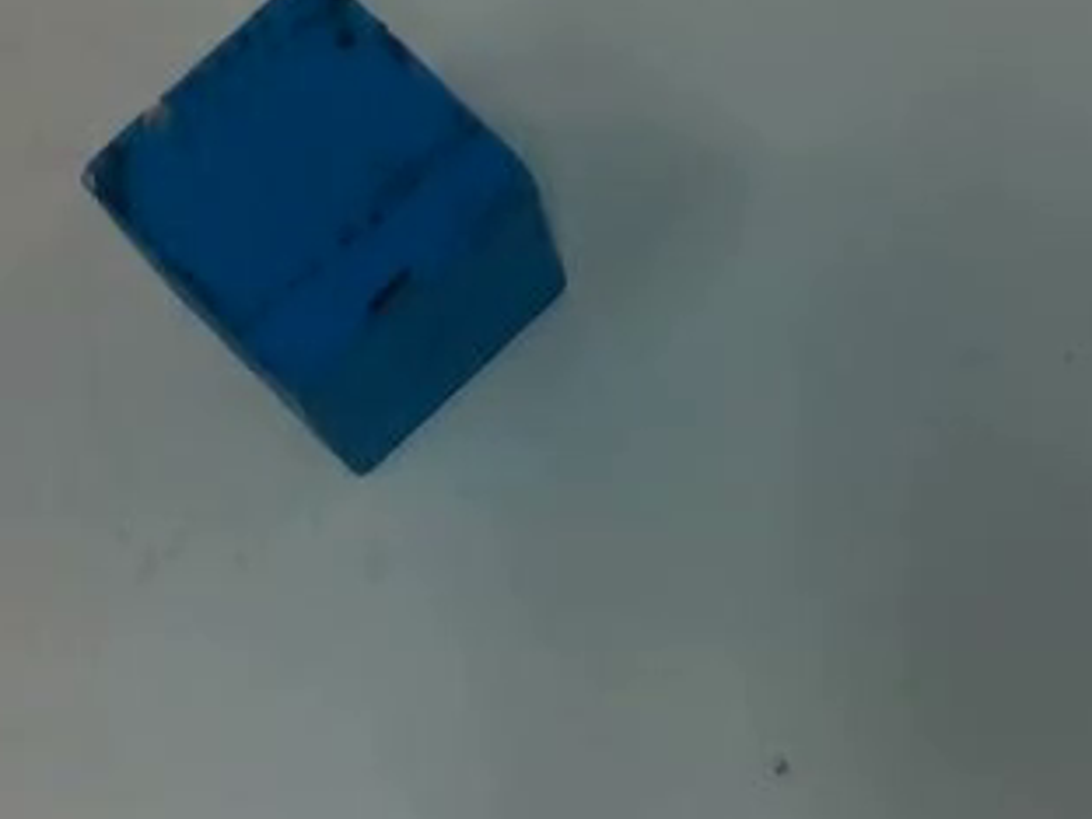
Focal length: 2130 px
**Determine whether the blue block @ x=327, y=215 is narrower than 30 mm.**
no

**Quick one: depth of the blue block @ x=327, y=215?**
Looks like 317 mm.

